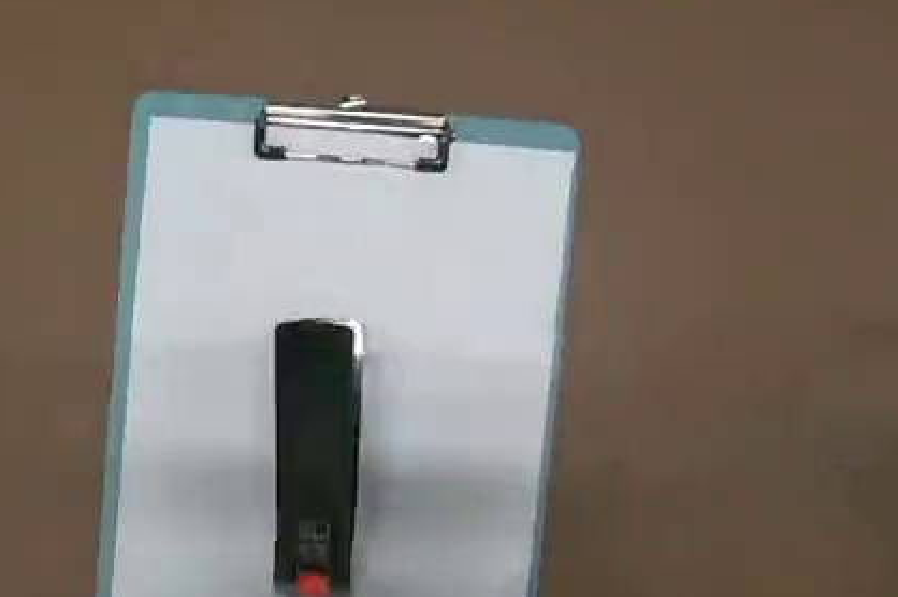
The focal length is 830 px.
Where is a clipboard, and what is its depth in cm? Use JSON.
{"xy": [415, 226], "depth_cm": 40.8}
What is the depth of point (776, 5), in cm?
40.3
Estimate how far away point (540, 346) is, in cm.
41.0
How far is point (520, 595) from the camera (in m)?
0.42
